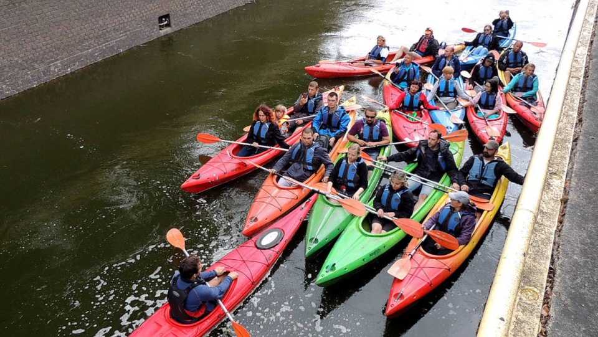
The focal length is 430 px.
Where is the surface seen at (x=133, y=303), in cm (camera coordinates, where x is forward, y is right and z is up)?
(553, -211, -172)

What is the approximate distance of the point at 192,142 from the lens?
9203 mm

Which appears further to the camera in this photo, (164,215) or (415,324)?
(164,215)

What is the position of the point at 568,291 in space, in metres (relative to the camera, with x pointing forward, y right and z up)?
(3.34, 2.08, -0.95)

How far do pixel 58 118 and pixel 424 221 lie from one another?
8638mm

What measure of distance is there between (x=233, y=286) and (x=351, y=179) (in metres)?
2.35

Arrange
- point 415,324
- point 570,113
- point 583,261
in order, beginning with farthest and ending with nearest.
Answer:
point 570,113 → point 415,324 → point 583,261

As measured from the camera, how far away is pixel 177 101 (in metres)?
11.1

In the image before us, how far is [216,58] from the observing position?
13.6 metres

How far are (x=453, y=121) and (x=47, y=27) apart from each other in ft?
33.0

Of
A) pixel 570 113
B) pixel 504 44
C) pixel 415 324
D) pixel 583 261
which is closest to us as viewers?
pixel 583 261

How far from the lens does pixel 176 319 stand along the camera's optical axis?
4750 millimetres

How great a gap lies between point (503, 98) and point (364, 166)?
4950 mm

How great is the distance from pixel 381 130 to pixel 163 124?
5.04 meters

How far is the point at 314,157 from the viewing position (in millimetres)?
6934

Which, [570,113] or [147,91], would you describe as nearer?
[570,113]

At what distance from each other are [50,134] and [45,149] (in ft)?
2.19

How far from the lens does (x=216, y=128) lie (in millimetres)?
9836

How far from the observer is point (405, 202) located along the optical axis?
5.96 m

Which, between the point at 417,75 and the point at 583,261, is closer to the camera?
the point at 583,261

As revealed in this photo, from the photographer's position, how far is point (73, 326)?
5.24 m

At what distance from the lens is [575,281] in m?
3.44

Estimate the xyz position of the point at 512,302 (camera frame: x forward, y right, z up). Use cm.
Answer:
(321, 159, -99)
